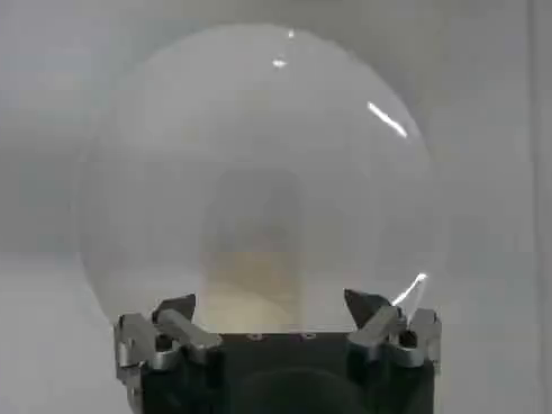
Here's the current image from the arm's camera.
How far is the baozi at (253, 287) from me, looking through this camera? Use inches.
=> approximately 12.2 in
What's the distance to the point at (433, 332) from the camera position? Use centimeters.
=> approximately 13.7 cm
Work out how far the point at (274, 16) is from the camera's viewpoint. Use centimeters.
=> approximately 34.9 cm
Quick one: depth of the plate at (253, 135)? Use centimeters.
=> approximately 32.5 cm
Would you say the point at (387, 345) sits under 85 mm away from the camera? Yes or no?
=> no
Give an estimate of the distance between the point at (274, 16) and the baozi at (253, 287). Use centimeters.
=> approximately 25.2 cm
